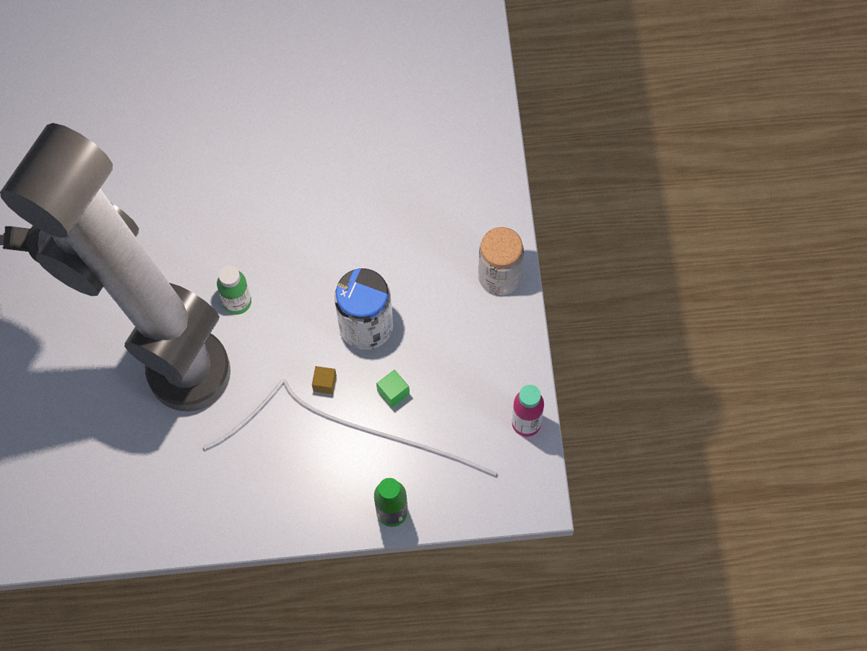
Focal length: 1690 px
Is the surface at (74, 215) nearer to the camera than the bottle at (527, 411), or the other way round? surface at (74, 215)
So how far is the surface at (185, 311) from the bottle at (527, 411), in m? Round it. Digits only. 0.5
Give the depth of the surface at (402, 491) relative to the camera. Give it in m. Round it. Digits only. 2.4
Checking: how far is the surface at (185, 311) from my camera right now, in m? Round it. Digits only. 2.3
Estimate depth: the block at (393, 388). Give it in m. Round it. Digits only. 2.5
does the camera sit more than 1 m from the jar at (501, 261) Yes
